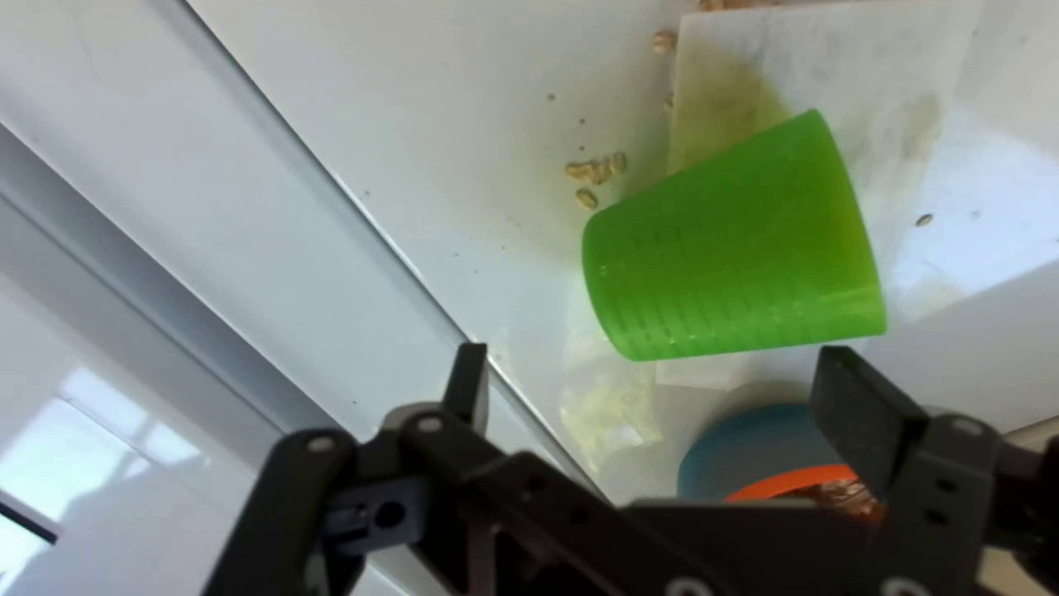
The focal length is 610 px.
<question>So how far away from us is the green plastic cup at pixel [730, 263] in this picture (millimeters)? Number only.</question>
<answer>181</answer>
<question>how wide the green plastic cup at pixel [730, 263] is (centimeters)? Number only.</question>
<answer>8.3</answer>
